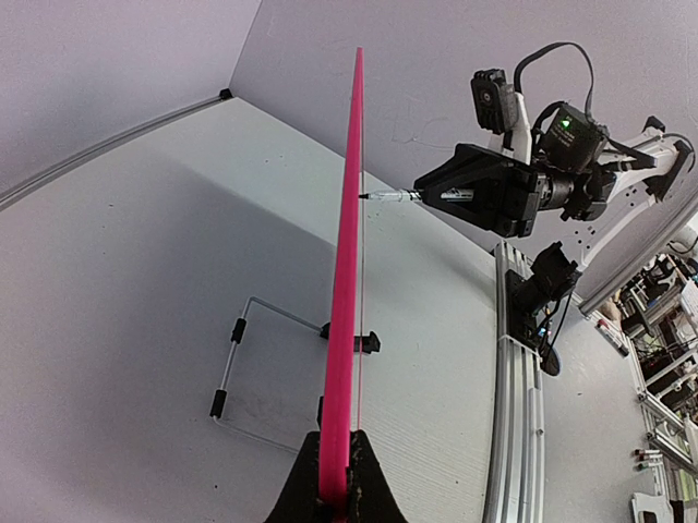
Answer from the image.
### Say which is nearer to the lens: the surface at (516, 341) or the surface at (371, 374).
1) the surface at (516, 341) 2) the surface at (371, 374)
2)

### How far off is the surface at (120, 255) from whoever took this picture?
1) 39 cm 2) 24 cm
1)

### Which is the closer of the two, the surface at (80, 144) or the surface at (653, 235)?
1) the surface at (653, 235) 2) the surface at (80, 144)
2)

